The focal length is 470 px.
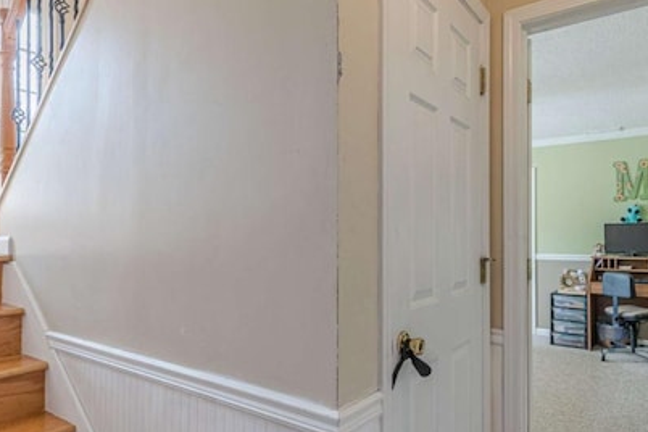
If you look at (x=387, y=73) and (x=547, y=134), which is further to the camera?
(x=547, y=134)

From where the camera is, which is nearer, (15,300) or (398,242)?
(398,242)

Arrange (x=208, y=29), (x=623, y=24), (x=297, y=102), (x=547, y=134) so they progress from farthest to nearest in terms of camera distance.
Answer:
(x=547, y=134) → (x=623, y=24) → (x=208, y=29) → (x=297, y=102)

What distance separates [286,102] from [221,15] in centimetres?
34

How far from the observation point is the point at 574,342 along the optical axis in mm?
5082

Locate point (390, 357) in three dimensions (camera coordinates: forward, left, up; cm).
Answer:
(116, -17, -35)

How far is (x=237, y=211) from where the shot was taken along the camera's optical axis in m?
1.16

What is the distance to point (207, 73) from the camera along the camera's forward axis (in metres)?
1.26

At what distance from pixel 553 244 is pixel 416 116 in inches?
206

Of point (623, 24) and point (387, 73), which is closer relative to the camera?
point (387, 73)

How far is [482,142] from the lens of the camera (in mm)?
1753

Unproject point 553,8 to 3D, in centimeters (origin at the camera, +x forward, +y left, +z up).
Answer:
(171, -84, 75)

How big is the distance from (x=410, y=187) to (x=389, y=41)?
375mm

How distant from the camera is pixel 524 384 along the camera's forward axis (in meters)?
1.76

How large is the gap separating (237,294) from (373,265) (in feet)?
1.12

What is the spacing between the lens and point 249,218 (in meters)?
1.14

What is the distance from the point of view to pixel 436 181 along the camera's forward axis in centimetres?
143

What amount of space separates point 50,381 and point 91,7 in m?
1.35

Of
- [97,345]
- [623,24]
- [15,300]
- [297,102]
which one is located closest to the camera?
[297,102]

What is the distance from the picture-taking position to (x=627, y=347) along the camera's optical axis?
4.84 meters

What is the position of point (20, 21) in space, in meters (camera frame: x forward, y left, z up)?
(2.35, 1.41, 0.90)

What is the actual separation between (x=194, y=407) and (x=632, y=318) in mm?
4686

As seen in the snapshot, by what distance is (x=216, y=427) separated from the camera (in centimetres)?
120
